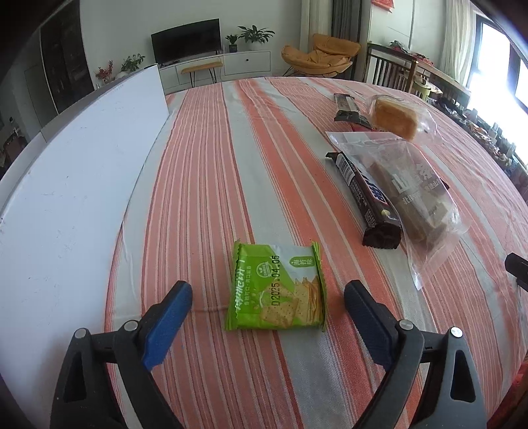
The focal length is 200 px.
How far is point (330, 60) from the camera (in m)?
1.335
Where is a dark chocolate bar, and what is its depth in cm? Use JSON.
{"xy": [369, 197], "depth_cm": 13.6}
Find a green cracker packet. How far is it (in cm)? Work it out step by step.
Position in the image: (276, 287)
Opposite edges: (232, 285), (325, 285)
Apparent size = 325 − 232 = 93 px
Physical size ≈ 5.1 cm
Depth = focal length × physical size / apparent size = 200 × 5.1 / 93 = 11.0 cm
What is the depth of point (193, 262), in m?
0.128
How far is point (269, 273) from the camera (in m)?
0.111
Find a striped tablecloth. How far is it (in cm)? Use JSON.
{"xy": [204, 172], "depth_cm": 18.2}
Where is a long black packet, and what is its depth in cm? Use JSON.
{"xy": [345, 106], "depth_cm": 24.3}
